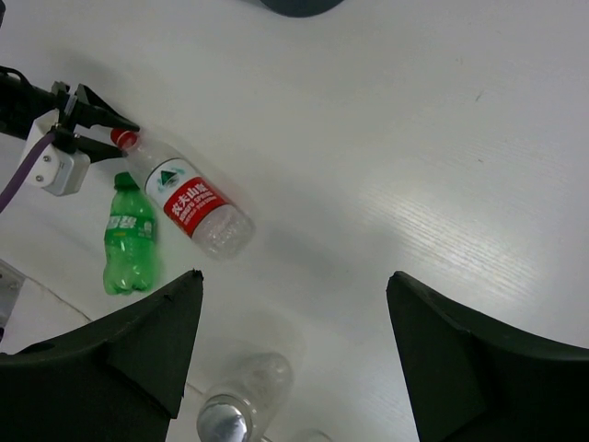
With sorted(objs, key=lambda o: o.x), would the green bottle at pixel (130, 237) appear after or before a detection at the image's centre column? Before.
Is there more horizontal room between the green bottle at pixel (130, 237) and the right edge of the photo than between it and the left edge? Yes.
